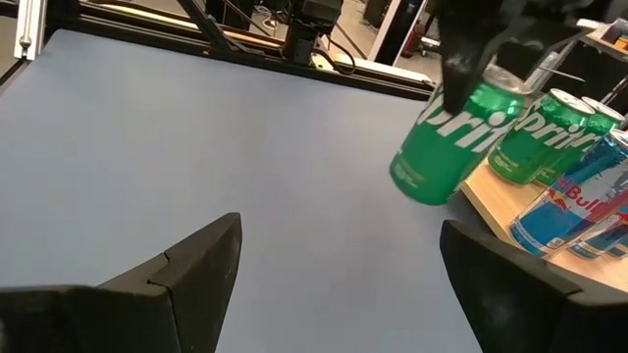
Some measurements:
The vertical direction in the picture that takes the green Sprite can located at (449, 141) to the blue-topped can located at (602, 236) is down.
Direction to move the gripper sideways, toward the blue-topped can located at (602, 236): right.
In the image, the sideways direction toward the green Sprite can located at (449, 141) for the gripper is right.
